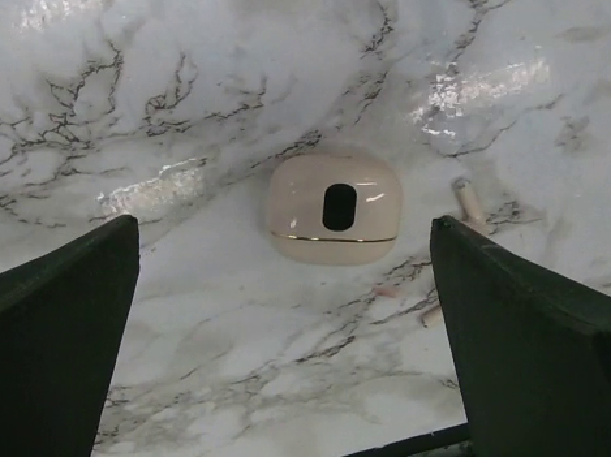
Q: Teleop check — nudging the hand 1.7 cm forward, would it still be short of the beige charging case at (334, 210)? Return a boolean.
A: true
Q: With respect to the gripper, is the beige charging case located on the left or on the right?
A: right
